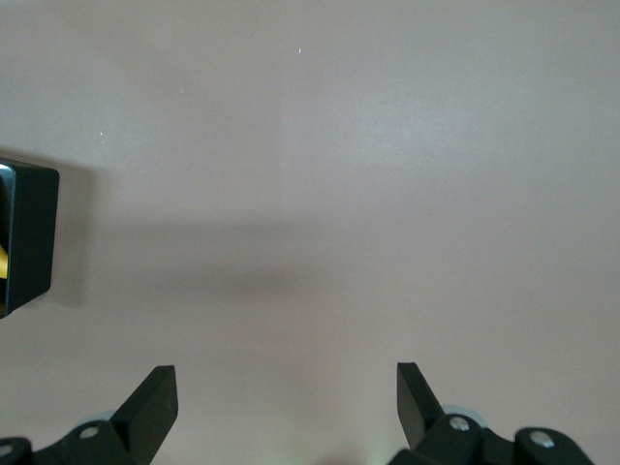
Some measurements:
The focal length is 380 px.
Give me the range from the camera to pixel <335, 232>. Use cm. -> 62.1 centimetres
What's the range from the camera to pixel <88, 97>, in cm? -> 60.8 centimetres
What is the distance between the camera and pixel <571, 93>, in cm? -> 56.1 centimetres
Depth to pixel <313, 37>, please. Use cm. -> 57.3 centimetres
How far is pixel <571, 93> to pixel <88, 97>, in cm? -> 75.9 centimetres
